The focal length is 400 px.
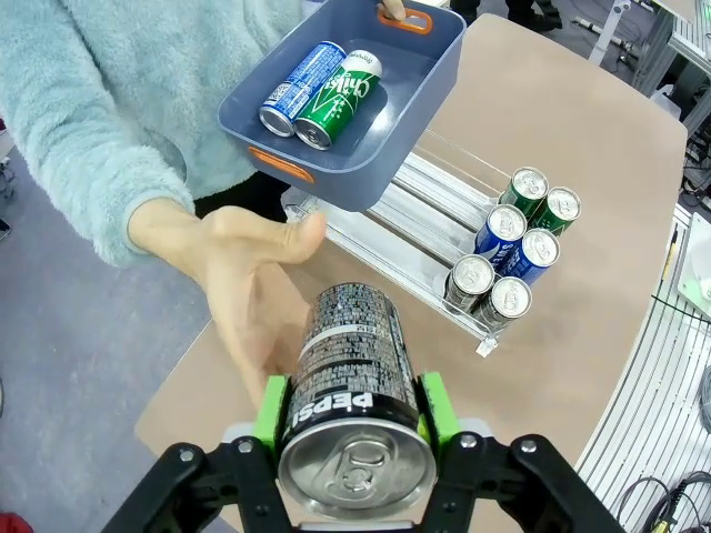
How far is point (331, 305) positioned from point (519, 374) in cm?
47.5

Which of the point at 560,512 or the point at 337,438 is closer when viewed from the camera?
the point at 560,512

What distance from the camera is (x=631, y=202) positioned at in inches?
24.94

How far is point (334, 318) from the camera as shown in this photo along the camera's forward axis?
161 mm

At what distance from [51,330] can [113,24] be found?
5.825 feet

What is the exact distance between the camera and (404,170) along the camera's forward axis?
2.191ft

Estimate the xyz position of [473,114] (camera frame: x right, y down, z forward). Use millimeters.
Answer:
(224, -298, 711)

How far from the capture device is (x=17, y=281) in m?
1.624

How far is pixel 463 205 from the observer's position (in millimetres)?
639

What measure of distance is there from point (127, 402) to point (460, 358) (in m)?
1.440

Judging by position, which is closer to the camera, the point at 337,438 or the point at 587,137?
the point at 337,438

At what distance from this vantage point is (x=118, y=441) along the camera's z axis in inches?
52.67

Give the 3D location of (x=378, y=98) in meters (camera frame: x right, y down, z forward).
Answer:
(0.026, -0.213, 0.467)

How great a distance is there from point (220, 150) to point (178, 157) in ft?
0.218

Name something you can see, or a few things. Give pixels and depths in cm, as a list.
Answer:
- green can [339,99]: 42.8 cm
- blue can [297,88]: 43.6 cm

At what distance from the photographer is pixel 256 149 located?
1.306ft

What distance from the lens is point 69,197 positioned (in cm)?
31.0

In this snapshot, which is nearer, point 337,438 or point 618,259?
point 337,438
